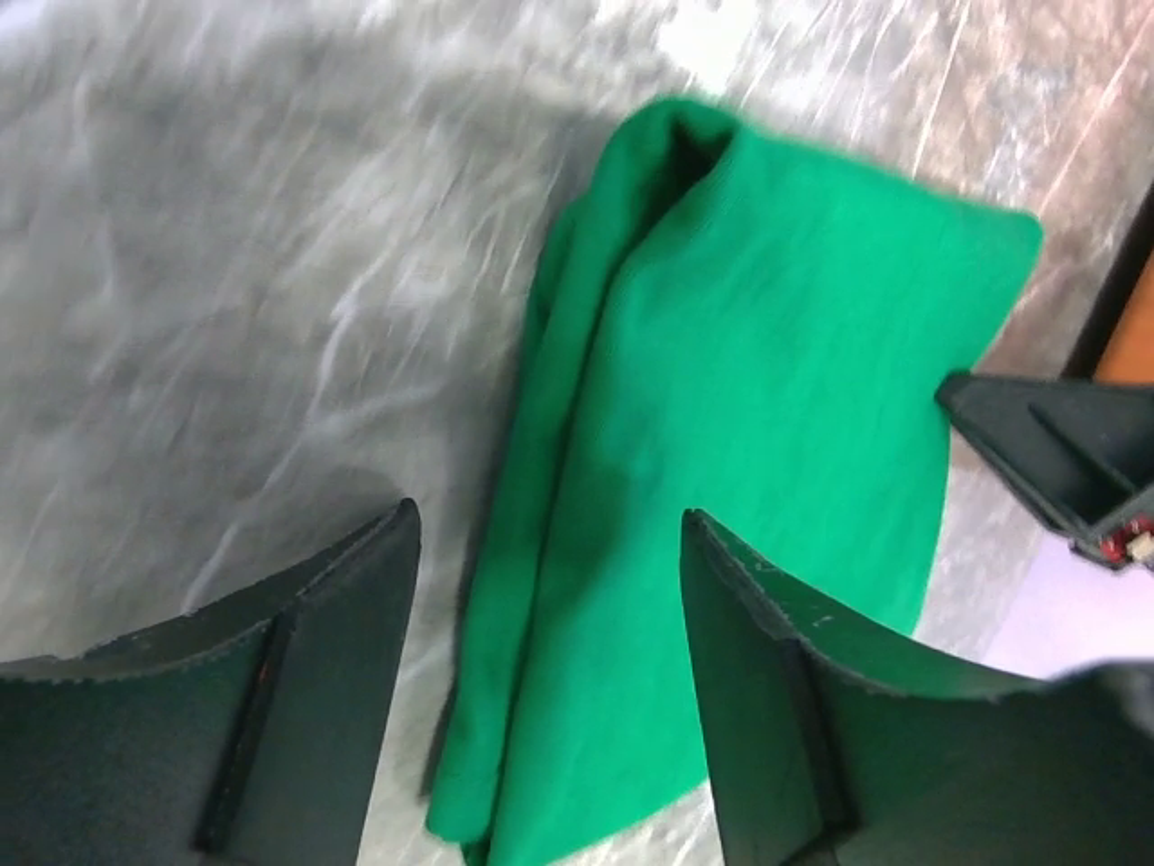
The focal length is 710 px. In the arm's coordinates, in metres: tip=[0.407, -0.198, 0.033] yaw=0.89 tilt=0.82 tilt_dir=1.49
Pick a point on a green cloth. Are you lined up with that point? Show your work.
Green cloth: pixel (754, 305)
Spot straight below the gripper: (512, 499)
Gap right in the image: about 0.064 m
Gap up in the image: about 0.036 m
Image right, in the arm's axes = (cos(yaw), sin(yaw)) = (cos(0.89), sin(0.89)) = (0.629, 0.777)
Image up, in the arm's axes = (-sin(yaw), cos(yaw)) = (-0.777, 0.629)
Move = gap right * image right + gap up * image up = 0.064 * (0.629, 0.777) + 0.036 * (-0.777, 0.629) = (0.012, 0.072) m
New position = tip + move = (0.407, -0.198) + (0.012, 0.072) = (0.419, -0.126) m
Length of the move = sqrt(0.012^2 + 0.072^2) = 0.073 m
Lined up (within 0.02 m)? 0.073 >= 0.02, so no
